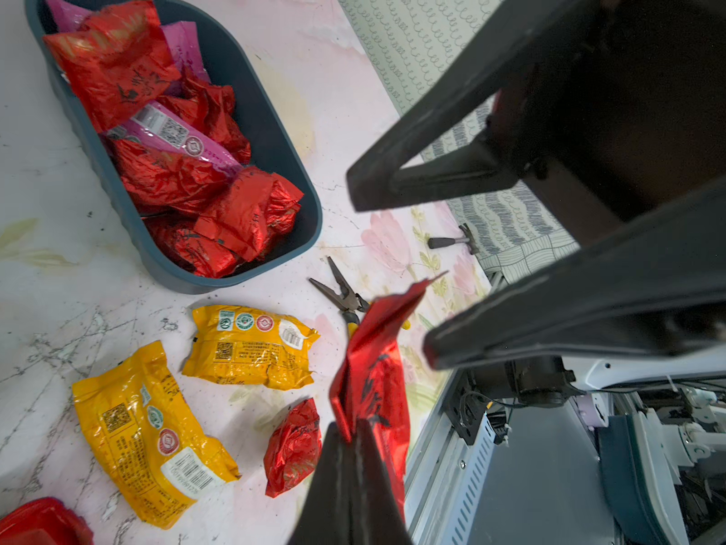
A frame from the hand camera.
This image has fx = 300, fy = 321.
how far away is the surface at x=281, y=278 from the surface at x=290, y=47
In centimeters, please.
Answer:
Approximately 36.3 cm.
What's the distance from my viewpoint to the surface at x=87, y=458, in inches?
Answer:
The surface at x=87, y=458 sits about 7.4 in away.
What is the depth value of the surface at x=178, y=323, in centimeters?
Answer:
Roughly 24.7 cm from the viewpoint.
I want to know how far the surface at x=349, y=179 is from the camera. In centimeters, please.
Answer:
Somewhere near 9.8 cm.
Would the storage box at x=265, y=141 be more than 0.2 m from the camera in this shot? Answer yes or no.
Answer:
yes
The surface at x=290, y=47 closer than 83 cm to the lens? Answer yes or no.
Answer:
yes
